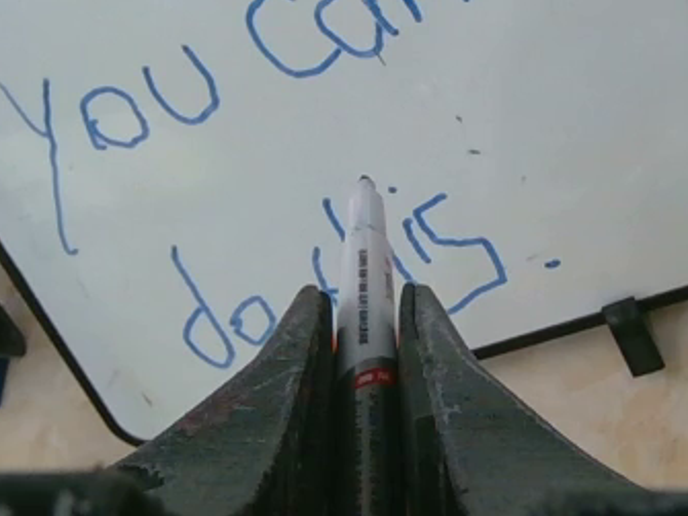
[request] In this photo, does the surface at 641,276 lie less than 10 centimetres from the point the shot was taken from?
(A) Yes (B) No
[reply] (B) No
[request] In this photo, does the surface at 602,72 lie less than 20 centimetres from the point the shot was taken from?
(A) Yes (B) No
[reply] (B) No
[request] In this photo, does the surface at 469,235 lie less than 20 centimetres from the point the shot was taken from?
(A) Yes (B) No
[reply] (B) No
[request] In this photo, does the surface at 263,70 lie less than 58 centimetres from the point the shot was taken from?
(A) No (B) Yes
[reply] (B) Yes
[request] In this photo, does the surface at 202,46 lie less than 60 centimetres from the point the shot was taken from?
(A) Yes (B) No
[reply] (A) Yes
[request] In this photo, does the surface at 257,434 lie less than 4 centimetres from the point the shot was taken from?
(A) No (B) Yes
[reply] (A) No
